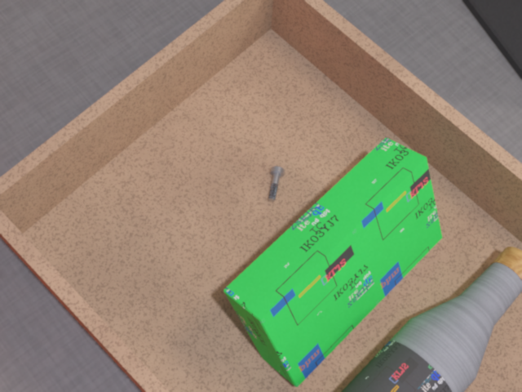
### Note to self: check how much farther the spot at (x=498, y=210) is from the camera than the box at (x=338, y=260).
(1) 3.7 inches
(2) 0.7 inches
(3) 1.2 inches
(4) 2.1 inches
1

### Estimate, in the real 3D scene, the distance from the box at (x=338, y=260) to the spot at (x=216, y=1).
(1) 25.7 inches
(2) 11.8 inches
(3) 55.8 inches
2

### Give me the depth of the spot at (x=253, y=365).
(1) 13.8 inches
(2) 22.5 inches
2

